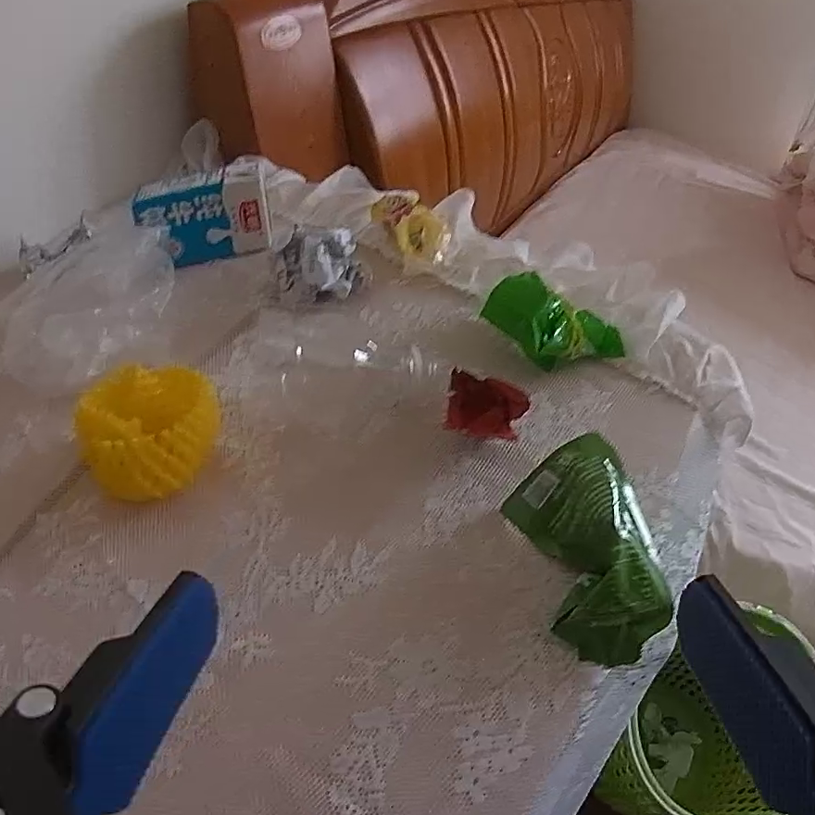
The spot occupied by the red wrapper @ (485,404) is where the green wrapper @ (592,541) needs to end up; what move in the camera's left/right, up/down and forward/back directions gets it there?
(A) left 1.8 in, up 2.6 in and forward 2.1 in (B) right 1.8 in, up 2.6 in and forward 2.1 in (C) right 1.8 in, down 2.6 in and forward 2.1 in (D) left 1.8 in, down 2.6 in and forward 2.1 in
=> A
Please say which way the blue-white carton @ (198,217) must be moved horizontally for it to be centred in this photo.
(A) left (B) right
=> B
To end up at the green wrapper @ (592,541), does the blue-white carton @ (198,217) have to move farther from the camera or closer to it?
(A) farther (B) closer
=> B
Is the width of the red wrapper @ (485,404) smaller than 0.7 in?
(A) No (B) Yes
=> A
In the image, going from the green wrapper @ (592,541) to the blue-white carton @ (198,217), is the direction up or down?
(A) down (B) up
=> B
